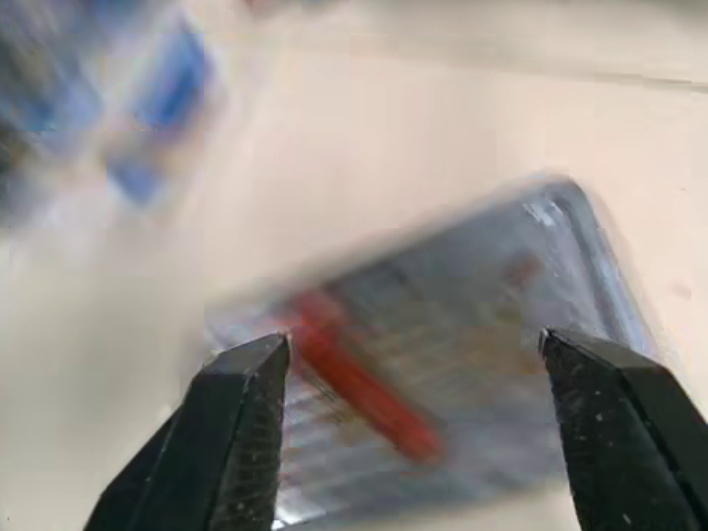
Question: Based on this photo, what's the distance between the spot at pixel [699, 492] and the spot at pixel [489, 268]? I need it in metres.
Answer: Roughly 0.226 metres.

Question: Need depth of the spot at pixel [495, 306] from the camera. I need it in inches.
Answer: 10.6 inches, roughly.

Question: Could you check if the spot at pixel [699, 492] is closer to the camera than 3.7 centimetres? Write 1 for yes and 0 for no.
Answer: 0

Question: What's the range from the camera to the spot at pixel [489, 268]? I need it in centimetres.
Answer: That's 28.0 centimetres.

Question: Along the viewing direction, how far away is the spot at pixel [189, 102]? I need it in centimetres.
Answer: Roughly 48.2 centimetres from the viewpoint.

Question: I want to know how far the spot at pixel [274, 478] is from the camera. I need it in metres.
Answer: The depth is 0.084 metres.

